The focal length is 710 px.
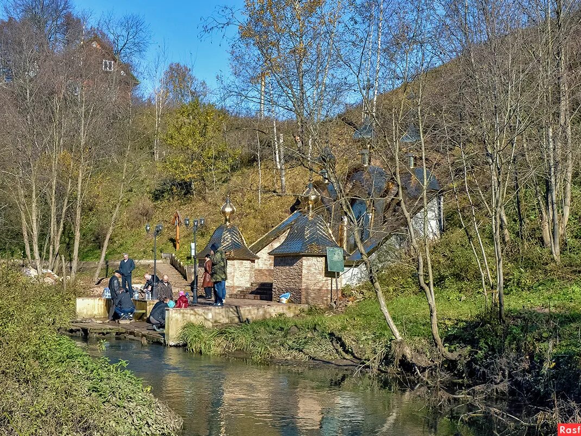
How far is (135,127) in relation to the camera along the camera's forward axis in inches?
1945

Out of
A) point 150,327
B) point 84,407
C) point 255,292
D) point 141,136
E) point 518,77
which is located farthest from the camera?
point 141,136

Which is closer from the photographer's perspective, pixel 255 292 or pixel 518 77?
pixel 518 77

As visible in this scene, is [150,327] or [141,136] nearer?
[150,327]

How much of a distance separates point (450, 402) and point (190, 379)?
533cm

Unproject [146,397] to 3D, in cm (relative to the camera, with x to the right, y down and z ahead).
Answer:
(-203, 252, 994)

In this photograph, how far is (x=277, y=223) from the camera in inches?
1504

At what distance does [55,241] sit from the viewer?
111 ft

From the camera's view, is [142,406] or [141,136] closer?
[142,406]

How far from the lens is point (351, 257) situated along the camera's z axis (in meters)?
26.7

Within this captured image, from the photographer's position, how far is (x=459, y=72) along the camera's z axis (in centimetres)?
1639

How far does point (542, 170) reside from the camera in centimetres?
2101

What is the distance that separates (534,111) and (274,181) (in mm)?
26761

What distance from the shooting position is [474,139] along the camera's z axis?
53.4ft

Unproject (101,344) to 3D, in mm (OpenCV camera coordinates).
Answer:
(-2966, 1982, 11014)

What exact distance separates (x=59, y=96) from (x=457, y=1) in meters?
20.8

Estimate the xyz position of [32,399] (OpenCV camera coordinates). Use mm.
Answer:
(-3051, 2145, 8326)

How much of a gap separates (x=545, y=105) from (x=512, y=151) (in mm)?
3884

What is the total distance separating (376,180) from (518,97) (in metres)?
9.06

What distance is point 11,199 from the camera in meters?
33.6

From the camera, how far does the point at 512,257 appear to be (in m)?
22.5

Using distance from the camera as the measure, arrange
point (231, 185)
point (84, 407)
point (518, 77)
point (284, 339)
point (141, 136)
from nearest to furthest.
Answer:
1. point (84, 407)
2. point (518, 77)
3. point (284, 339)
4. point (231, 185)
5. point (141, 136)

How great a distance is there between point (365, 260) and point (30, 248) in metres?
29.9
